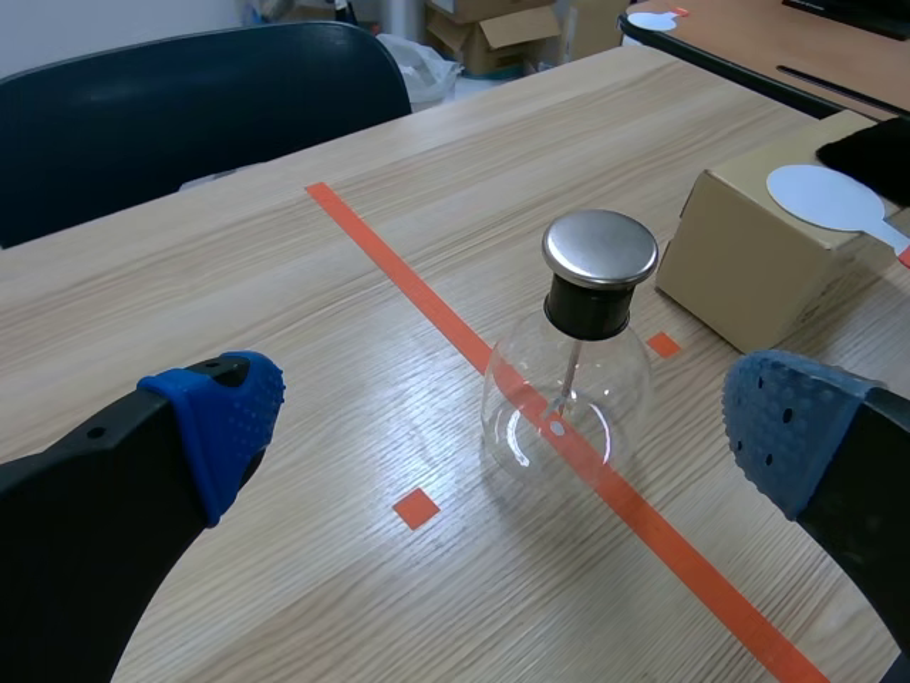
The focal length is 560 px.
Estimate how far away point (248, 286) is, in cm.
43.4
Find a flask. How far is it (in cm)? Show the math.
Position in the image: (566, 377)
Edges: (502, 338), (647, 360)
Span in pixels = sqrt((647 - 502)^2 + (360 - 338)^2) = 147 px
Physical span ≈ 7.6 cm
Depth = focal length * physical span / span in pixels = 560 * 7.6 / 147 = 29.0 cm
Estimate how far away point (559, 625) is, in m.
0.28
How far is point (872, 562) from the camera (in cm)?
7.4
